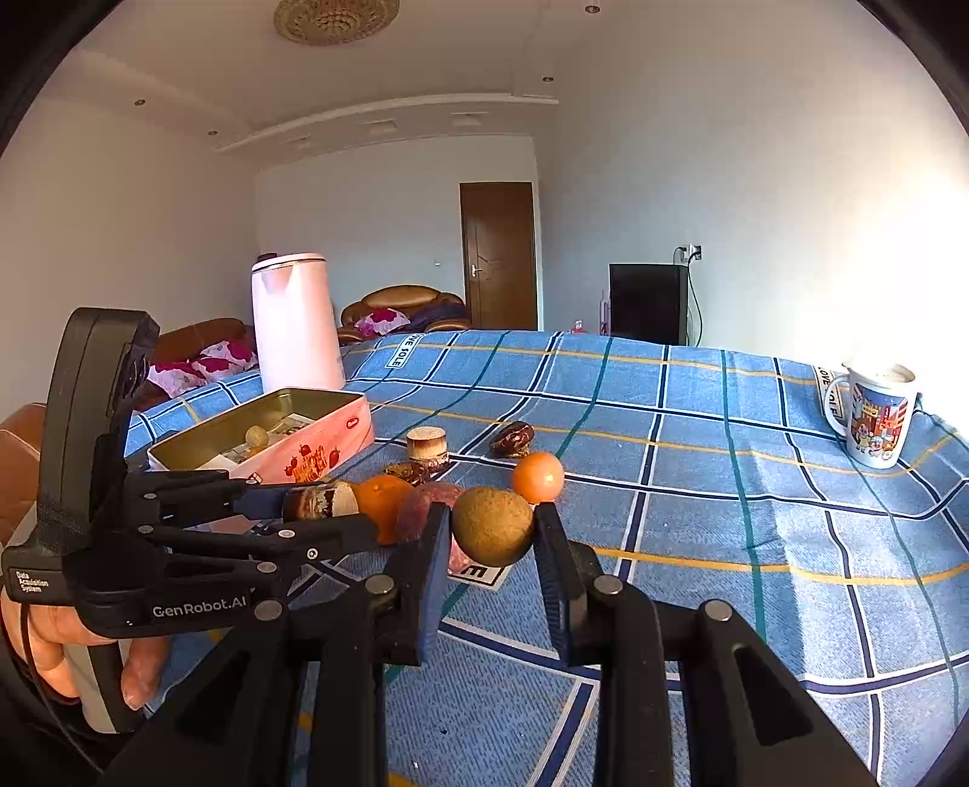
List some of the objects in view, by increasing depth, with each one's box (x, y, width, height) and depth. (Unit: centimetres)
1. orange ball: [512, 452, 52, 52]; 24.2 cm
2. brown dried date: [489, 421, 46, 37]; 30.2 cm
3. pink strawberry tin box: [148, 388, 226, 95]; 38.2 cm
4. pink thermos kettle: [252, 253, 93, 140]; 47.5 cm
5. pink floral pillow: [191, 340, 66, 42]; 232.7 cm
6. pink floral pillow: [355, 308, 55, 30]; 349.1 cm
7. brown leather sofa: [337, 285, 134, 60]; 379.7 cm
8. brown wooden door: [460, 182, 77, 148]; 407.7 cm

